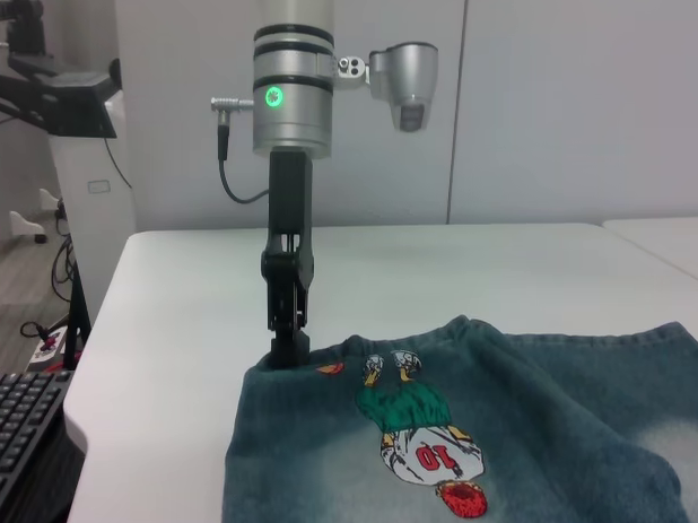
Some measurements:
Query: What's the range from the camera to point (185,430)?
Result: 0.427m
Query: what depth is point (6,251) at
Result: 2.642m
Query: How far back from the lens is point (129,434)?
Result: 0.423m
Query: What's the range from the camera to point (184,505)?
Result: 0.364m
Query: camera to point (584,376) distance pls
Result: 0.494m
Query: What depth does the camera see point (363,328) at?
Result: 0.572m
Query: distance from camera to point (426,145)?
Result: 0.829m
Query: Please give distance of point (426,145) from point (129,434).
Result: 0.527m
